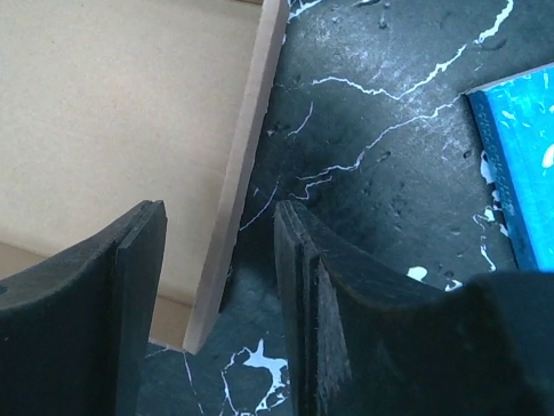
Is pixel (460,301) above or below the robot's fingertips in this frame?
below
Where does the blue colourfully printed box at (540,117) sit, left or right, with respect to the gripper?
right
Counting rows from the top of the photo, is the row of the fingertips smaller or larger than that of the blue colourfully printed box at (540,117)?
larger
